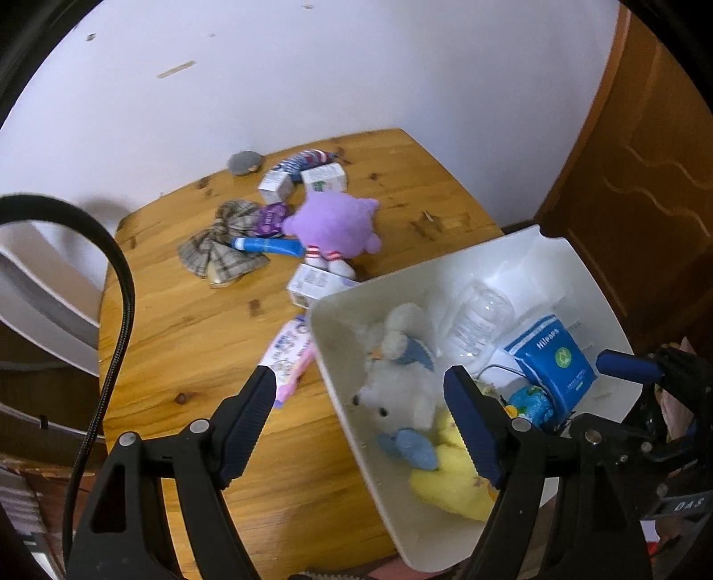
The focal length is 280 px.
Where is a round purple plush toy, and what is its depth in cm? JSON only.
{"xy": [332, 221], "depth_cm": 31.1}
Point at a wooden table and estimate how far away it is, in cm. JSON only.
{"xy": [187, 338], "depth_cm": 30.6}
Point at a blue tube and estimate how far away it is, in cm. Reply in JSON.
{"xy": [268, 244], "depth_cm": 34.9}
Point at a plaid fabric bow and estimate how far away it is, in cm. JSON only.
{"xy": [220, 247], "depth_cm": 33.4}
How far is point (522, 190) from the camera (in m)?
0.953
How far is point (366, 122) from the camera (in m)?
0.528
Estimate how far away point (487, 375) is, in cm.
28.2
